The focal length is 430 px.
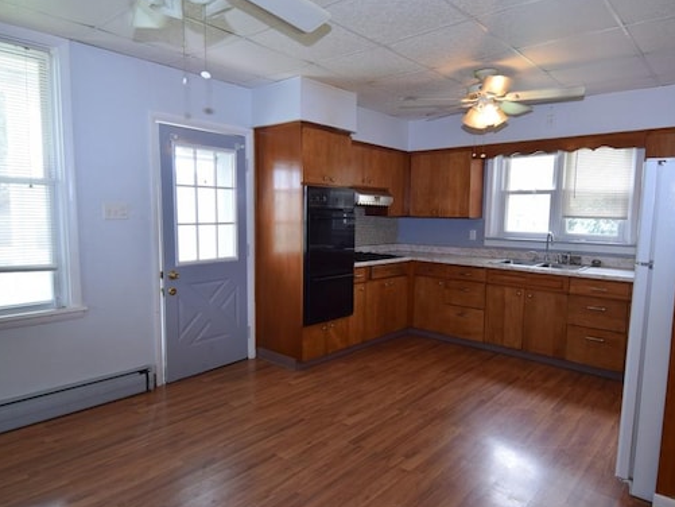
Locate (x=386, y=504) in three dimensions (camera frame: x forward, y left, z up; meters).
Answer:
(2.12, -0.24, -1.25)

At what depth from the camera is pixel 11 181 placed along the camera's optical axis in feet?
9.38

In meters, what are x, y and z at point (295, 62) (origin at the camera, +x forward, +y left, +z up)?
(3.35, 0.32, 1.46)

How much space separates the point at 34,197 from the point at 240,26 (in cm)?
179

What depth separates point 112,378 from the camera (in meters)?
3.33

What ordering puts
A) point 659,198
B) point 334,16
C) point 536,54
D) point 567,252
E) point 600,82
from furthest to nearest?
point 567,252, point 600,82, point 536,54, point 334,16, point 659,198

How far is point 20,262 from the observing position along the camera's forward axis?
2.94 meters

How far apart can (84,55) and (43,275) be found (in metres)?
1.55

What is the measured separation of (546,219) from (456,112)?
1.56m

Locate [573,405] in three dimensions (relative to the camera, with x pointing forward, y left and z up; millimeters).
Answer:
(3214, -1802, -1158)

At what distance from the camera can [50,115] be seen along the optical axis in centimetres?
301

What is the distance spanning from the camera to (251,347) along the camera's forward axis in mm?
4279

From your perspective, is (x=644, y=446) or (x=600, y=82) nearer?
(x=644, y=446)

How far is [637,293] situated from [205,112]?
135 inches

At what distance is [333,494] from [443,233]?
12.5ft

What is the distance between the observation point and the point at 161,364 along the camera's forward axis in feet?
11.9

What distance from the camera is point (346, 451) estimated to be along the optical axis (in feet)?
8.54

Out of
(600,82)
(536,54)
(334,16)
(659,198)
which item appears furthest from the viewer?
(600,82)

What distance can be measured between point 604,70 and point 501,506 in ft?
10.7

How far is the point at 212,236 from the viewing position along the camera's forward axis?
390cm

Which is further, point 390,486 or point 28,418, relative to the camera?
point 28,418

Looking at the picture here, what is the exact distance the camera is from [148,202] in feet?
11.4

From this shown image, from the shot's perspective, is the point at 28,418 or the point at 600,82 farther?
the point at 600,82
